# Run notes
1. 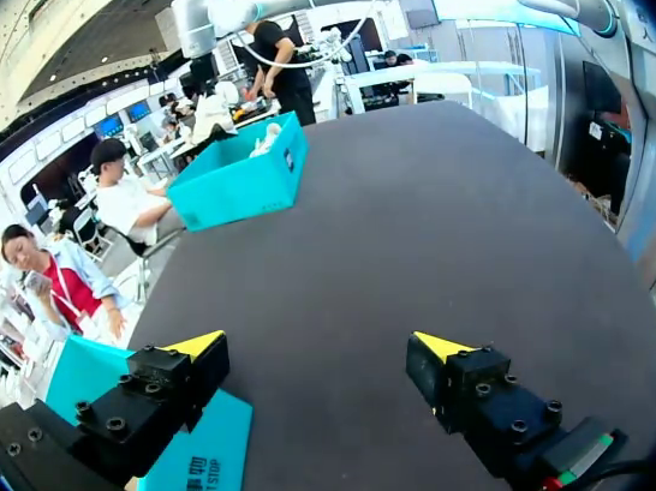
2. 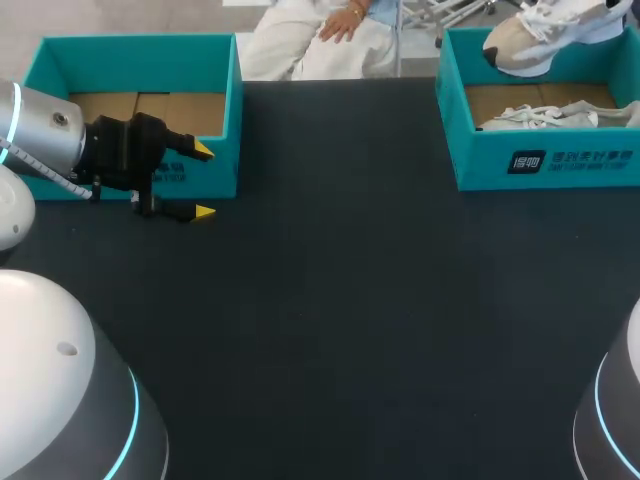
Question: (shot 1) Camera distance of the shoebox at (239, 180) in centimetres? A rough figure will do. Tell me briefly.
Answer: Roughly 51 cm.

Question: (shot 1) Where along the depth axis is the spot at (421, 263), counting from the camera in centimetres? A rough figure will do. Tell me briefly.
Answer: The depth is 35 cm.

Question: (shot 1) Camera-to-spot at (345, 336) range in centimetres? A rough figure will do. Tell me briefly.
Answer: Depth: 30 cm.

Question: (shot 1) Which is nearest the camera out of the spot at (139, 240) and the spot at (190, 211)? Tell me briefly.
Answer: The spot at (190, 211) is in front.

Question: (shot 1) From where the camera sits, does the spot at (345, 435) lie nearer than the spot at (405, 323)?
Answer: Yes

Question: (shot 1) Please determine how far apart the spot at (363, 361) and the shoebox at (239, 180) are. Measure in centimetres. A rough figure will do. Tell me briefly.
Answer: Just about 43 cm.

